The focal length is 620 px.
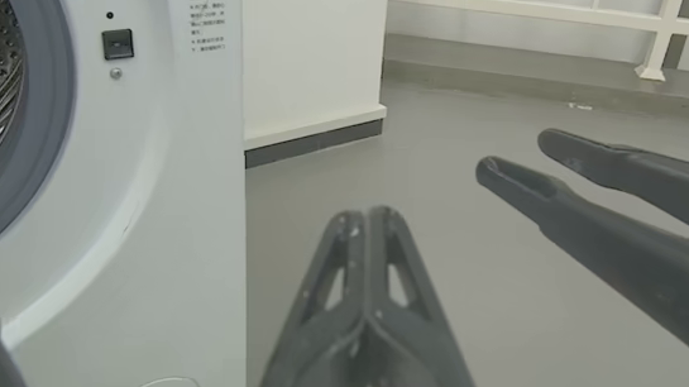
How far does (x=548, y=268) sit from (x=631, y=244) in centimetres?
94.4

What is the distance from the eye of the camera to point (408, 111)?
1639 mm

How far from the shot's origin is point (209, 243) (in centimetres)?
59.5

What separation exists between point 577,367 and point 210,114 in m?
0.645

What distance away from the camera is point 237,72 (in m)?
0.530

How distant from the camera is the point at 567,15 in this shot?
1.768 metres

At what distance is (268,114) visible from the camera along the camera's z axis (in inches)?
51.49

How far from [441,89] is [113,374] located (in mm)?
1364

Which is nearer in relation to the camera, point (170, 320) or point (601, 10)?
point (170, 320)

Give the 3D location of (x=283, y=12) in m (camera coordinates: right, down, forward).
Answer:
(-0.118, -0.354, 1.219)

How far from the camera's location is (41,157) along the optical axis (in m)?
0.489

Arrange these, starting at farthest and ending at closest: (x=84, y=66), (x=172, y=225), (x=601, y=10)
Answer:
(x=601, y=10)
(x=172, y=225)
(x=84, y=66)

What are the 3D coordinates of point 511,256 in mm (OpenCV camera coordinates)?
(297, 111, 1100)

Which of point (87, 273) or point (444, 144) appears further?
point (444, 144)

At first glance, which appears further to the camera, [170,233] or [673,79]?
[673,79]

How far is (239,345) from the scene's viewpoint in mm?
688

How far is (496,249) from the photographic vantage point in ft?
3.671

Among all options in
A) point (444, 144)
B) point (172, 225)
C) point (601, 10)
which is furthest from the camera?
point (601, 10)

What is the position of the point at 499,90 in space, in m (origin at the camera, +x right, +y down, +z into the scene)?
(0.455, -0.304, 1.807)

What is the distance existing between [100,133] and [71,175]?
4.1 centimetres

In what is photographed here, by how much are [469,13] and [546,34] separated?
243mm

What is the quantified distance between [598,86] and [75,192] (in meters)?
1.569

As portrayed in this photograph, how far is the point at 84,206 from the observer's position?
20.70 inches
